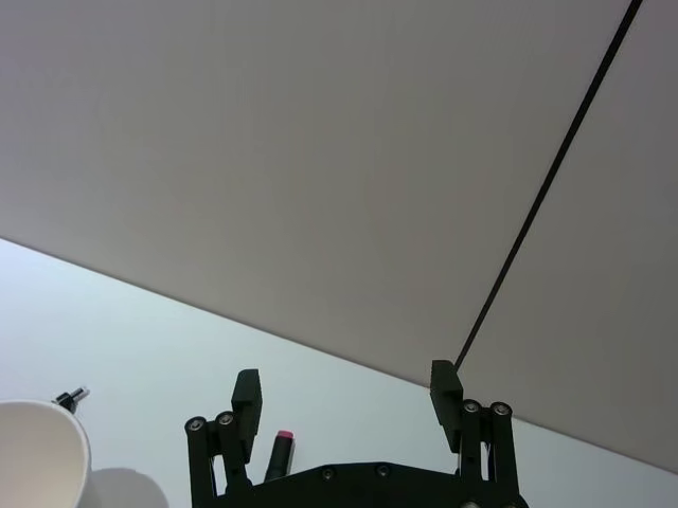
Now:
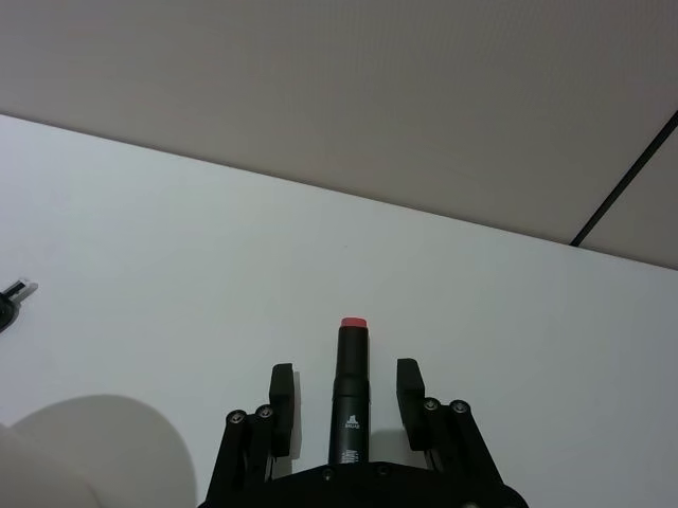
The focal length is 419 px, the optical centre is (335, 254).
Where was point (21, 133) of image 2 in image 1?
[91, 278]
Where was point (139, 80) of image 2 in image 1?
[177, 262]
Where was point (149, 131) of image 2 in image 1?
[177, 288]
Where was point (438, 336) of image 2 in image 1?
[343, 450]
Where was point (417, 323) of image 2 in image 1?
[332, 440]
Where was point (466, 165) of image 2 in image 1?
[371, 338]
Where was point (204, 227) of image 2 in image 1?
[203, 358]
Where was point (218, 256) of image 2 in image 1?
[209, 380]
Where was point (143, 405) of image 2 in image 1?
[145, 480]
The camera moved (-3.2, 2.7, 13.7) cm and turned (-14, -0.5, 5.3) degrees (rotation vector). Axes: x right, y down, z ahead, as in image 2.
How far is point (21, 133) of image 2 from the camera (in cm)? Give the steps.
Match in image 1: (91, 278)
Lens distortion: small
Without the rotation = (91, 278) rotated by (14, 0.5, -5.3) degrees = (92, 198)
Shift in x = 92 - 21 = 71 px
Pixels from centre = 92 - 335 = -243 px
Depth = (focal length * move right - pixels from centre * move ahead) / shift = (419 * (-3.2) - (-243) * 13.7) / 71 = (-1340.8 - (-3329.1)) / 71 = 1988.3 / 71 = 28.0 cm
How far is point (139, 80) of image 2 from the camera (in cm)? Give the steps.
Match in image 1: (177, 262)
Lens distortion: small
Without the rotation = (177, 262) rotated by (14, 0.5, -5.3) degrees = (174, 173)
Shift in y = 173 - 80 = 93 px
Pixels from centre = 173 - 254 = -81 px
Depth = (focal length * move down - pixels from centre * move ahead) / shift = (419 * 2.7 - (-81) * 13.7) / 93 = (1131.3 - (-1109.7)) / 93 = 2241 / 93 = 24.1 cm
